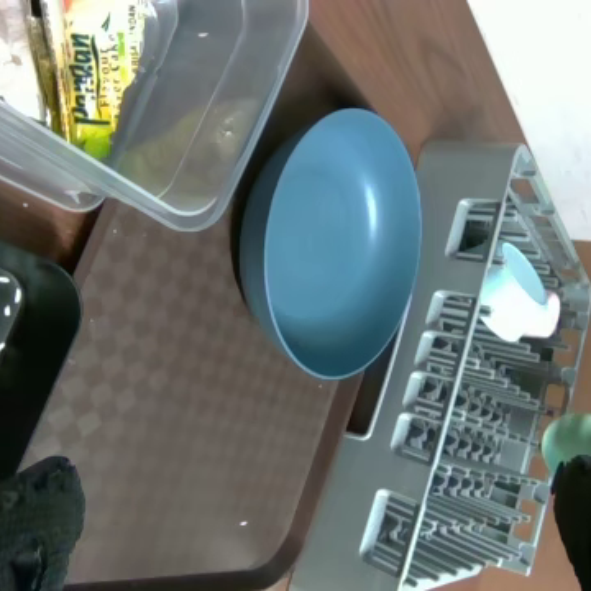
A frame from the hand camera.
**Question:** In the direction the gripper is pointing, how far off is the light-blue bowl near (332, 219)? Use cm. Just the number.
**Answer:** 35.9

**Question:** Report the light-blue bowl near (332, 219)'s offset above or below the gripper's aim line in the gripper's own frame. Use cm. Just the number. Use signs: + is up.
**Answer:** -6.6

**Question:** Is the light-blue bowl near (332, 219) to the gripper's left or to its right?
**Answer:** right

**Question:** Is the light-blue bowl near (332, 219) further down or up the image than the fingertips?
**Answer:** up

